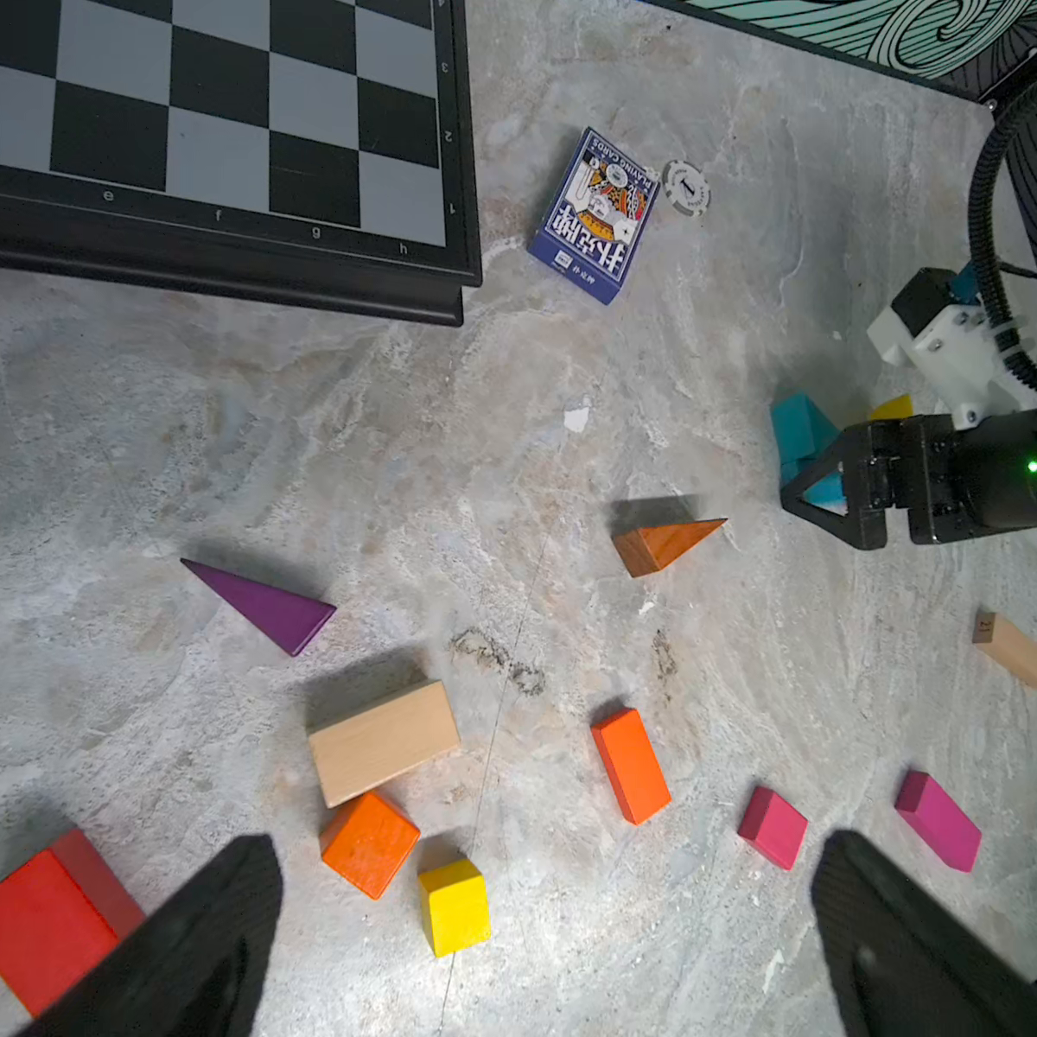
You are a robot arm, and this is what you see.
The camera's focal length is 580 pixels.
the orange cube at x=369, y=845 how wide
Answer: 34 mm
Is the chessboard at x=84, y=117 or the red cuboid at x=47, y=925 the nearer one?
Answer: The red cuboid
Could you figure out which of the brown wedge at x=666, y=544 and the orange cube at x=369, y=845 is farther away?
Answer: The brown wedge
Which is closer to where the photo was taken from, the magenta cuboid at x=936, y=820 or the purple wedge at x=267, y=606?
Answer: The purple wedge
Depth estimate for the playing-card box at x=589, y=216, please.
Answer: 349 mm
